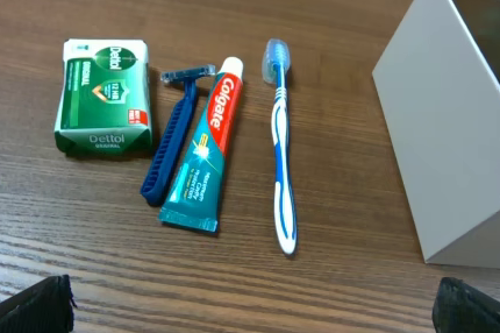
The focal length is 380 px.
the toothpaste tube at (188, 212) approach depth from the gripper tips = 119 millimetres.
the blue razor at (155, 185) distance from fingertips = 148 millimetres.
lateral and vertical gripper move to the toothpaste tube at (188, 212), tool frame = Left: 39 millimetres and down: 54 millimetres.
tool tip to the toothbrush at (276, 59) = 240 millimetres.
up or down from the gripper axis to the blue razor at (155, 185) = Down.
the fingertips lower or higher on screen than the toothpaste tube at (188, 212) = Lower.
